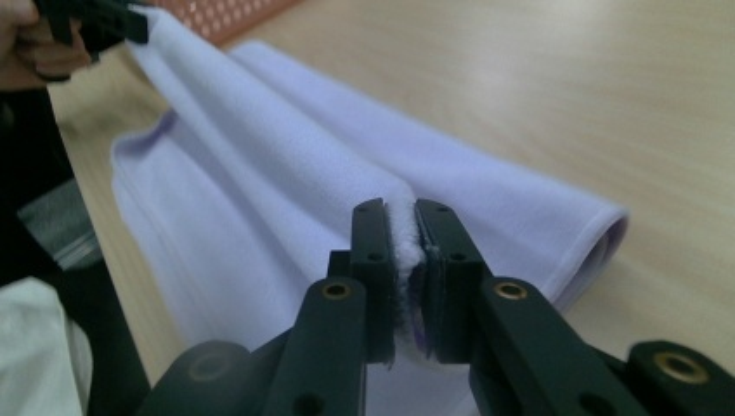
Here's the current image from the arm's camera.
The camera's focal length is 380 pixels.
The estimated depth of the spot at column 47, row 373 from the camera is 0.267 m.
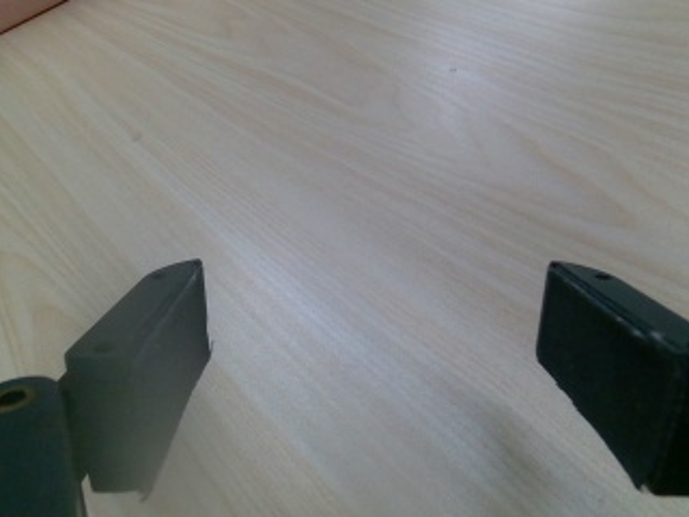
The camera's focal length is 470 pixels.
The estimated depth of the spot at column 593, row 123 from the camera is 0.195 m.
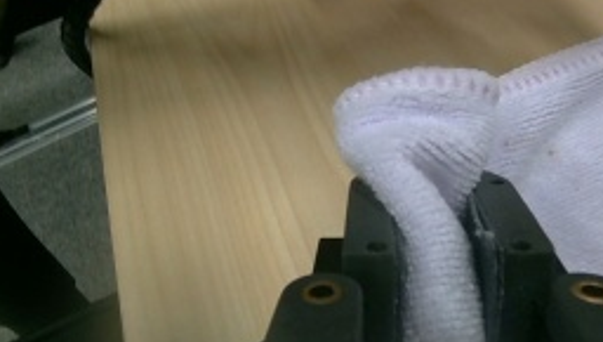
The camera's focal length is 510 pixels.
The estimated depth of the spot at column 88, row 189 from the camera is 1.182 m.
